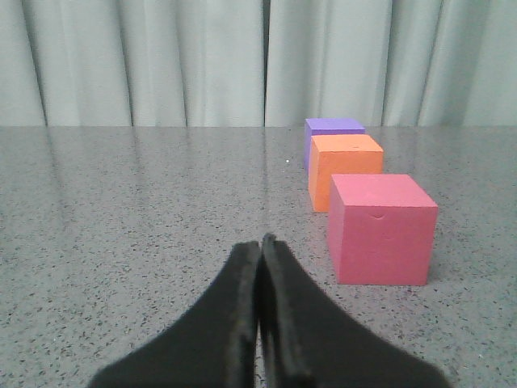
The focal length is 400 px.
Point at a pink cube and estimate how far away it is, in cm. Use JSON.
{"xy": [383, 216], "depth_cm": 25.4}
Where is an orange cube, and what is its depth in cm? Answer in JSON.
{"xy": [336, 153], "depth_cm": 36.0}
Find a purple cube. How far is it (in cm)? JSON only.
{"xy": [315, 125], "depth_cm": 46.4}
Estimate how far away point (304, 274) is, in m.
0.097
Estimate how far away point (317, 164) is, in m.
0.372
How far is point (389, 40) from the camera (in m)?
0.680
